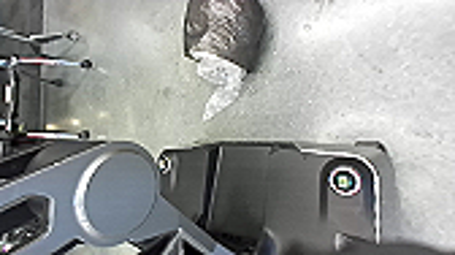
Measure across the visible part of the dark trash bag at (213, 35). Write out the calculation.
True size ≈ 26.6 cm
Endpoints: (185, 35), (261, 35)
Apparent size = 261 - 185 = 76 px
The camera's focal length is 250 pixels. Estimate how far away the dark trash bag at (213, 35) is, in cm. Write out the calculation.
Depth = focal length * true size / apparent size = 250 * 26.6 / 76 = 87.5 cm
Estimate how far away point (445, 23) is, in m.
0.629
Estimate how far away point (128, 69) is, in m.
1.412
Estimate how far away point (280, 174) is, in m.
0.566
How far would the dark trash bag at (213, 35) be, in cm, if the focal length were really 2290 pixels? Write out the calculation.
Depth = focal length * true size / apparent size = 2290 * 26.6 / 76 = 801.5 cm
